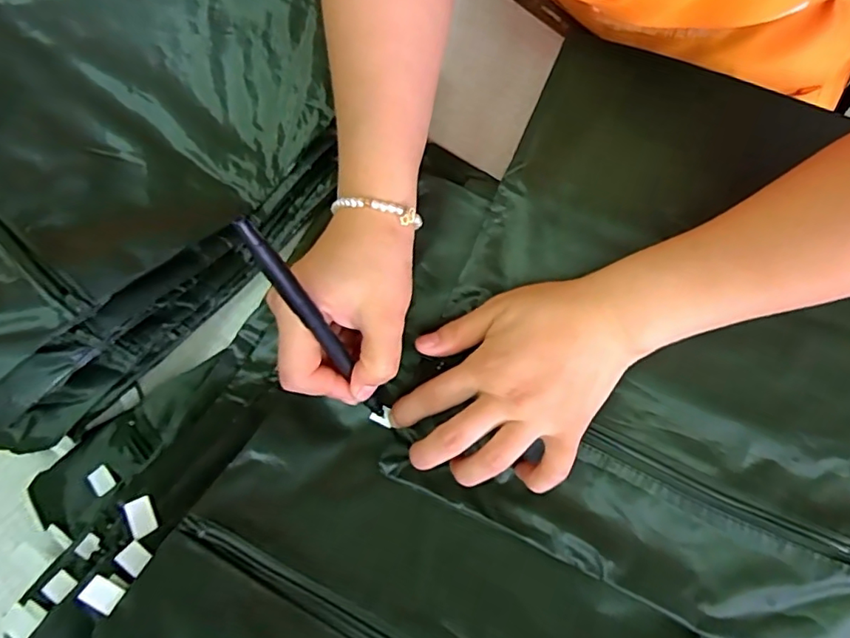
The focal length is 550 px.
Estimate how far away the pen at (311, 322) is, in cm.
28.6
